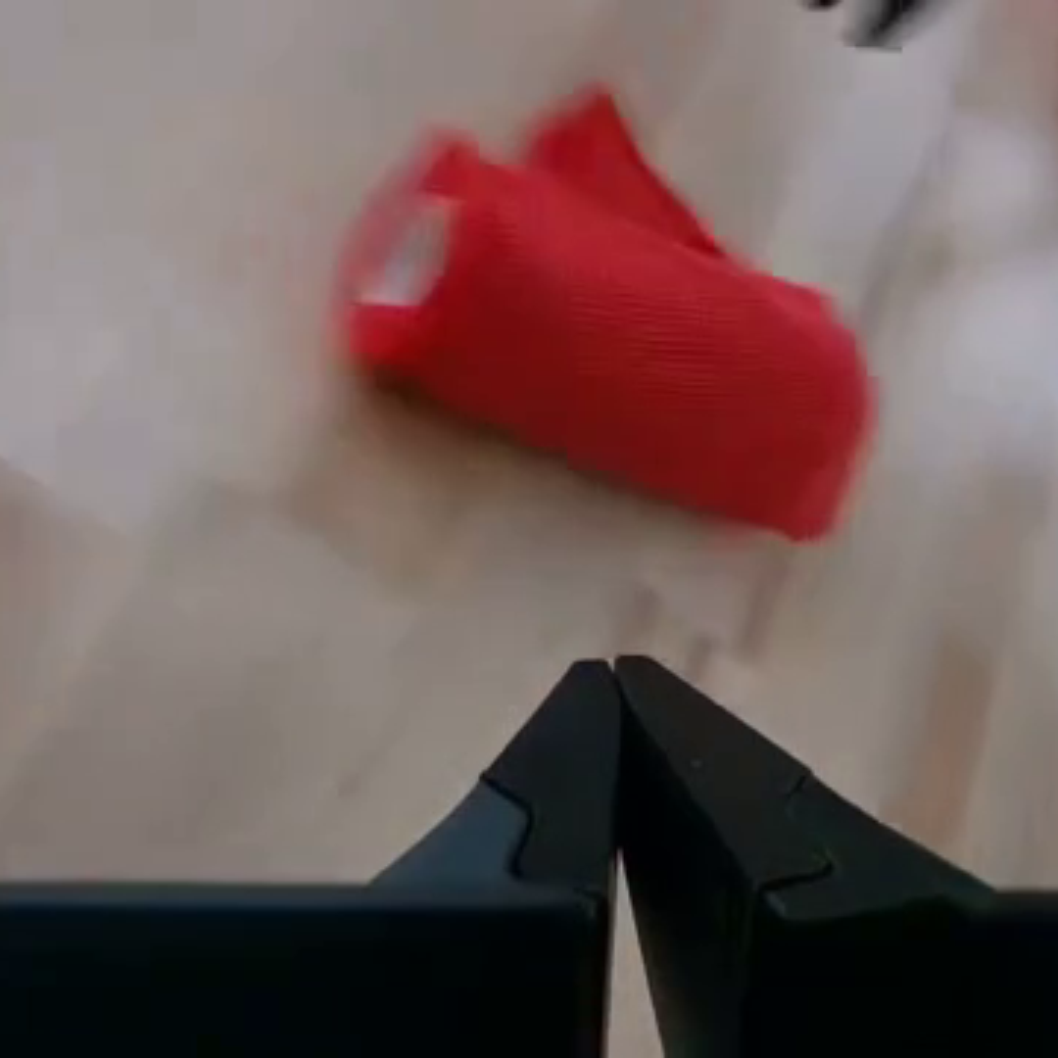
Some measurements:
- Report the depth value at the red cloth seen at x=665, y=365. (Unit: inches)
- The red cloth seen at x=665, y=365 sits about 7.5 inches away.
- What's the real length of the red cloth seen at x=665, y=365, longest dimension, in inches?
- close to 4.5 inches
